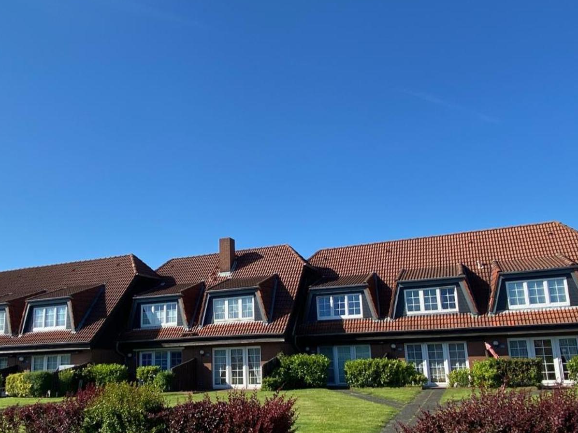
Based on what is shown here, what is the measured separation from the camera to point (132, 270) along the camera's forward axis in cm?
3207

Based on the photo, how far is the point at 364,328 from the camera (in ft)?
86.4

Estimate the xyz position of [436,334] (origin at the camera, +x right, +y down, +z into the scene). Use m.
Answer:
(6.91, 5.68, 25.01)

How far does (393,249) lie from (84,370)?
18.3 metres

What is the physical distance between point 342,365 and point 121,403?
21346mm

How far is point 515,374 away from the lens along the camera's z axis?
71.1 feet

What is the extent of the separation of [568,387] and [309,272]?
2463 centimetres

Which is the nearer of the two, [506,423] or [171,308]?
[506,423]

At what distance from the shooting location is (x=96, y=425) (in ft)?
21.4

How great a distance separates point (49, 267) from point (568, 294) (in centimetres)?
3108

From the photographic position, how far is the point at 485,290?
87.0ft

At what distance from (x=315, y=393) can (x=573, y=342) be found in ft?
39.4

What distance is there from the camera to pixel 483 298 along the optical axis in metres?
26.2

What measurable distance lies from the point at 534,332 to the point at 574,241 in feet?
20.3

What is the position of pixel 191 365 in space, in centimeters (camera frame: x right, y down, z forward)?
(-502, 766, 2609)

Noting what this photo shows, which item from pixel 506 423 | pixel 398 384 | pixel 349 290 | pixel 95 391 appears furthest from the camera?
pixel 349 290

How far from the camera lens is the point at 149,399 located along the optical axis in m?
6.48

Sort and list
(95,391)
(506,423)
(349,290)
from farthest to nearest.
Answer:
(349,290)
(95,391)
(506,423)

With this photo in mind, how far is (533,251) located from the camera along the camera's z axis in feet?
91.2

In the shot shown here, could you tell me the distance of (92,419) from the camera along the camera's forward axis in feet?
21.4

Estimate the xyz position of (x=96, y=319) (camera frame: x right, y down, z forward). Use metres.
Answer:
(-10.79, 5.81, 28.50)

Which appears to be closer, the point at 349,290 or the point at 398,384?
the point at 398,384
